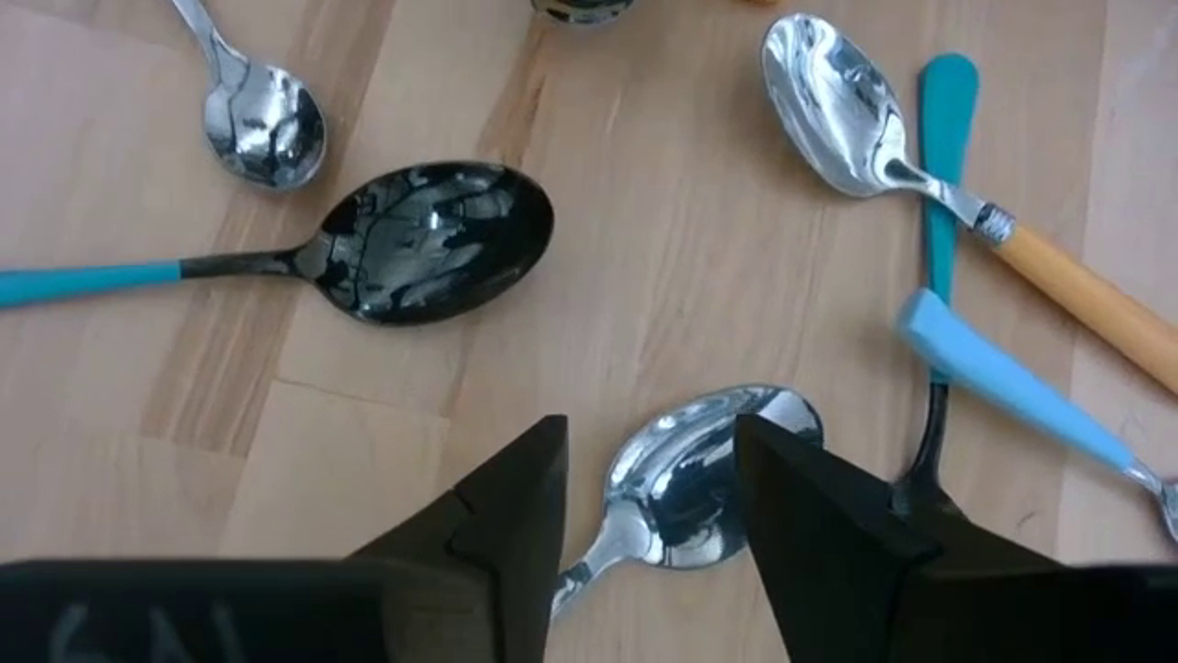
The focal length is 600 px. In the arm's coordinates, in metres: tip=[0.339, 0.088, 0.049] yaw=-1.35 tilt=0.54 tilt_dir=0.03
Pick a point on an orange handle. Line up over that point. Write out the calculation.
Orange handle: at (1090, 297)
Going straight down, the gripper lands at: (606, 436)
Gap right in the picture ≈ 0.153 m
Gap up in the picture ≈ 0.043 m
Picture right, in the arm's axes = (cos(yaw), sin(yaw)) = (cos(-1.35), sin(-1.35)) = (0.219, -0.976)
Picture up, in the arm's axes = (-sin(yaw), cos(yaw)) = (0.976, 0.219)
Move = gap right · picture right + gap up · picture up = 0.153 · (0.219, -0.976) + 0.043 · (0.976, 0.219) = (0.075, -0.140) m
Target = tip + move = (0.339, 0.088) + (0.075, -0.140) = (0.414, -0.052) m
Length of the move = √(0.075² + (-0.140)²) = 0.159 m
Already lined up (within 0.02 m)? 0.159 ≥ 0.02, so no
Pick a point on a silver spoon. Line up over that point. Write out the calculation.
Silver spoon: at (672, 527)
Going straight down, the gripper lands at: (606, 436)
Gap right in the picture ≈ 0.015 m
Gap up in the picture ≈ -0.023 m
Picture right, in the arm's axes = (cos(yaw), sin(yaw)) = (cos(-1.35), sin(-1.35)) = (0.219, -0.976)
Picture up, in the arm's axes = (-sin(yaw), cos(yaw)) = (0.976, 0.219)
Move = gap right · picture right + gap up · picture up = 0.015 · (0.219, -0.976) + (-0.023) · (0.976, 0.219) = (-0.019, -0.020) m
Target = tip + move = (0.339, 0.088) + (-0.019, -0.020) = (0.320, 0.068) m
Length of the move = √((-0.019)² + (-0.020)²) = 0.028 m
Already lined up (within 0.02 m)? 0.028 ≥ 0.02, so no
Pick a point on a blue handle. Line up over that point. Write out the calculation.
Blue handle: at (963, 356)
Going straight down, the gripper lands at: (606, 436)
Gap right in the picture ≈ 0.098 m
Gap up in the picture ≈ 0.022 m
Picture right, in the arm's axes = (cos(yaw), sin(yaw)) = (cos(-1.35), sin(-1.35)) = (0.219, -0.976)
Picture up, in the arm's axes = (-sin(yaw), cos(yaw)) = (0.976, 0.219)
Move = gap right · picture right + gap up · picture up = 0.098 · (0.219, -0.976) + 0.022 · (0.976, 0.219) = (0.043, -0.091) m
Target = tip + move = (0.339, 0.088) + (0.043, -0.091) = (0.382, -0.003) m
Length of the move = √(0.043² + (-0.091)²) = 0.101 m
Already lined up (within 0.02 m)? 0.101 ≥ 0.02, so no
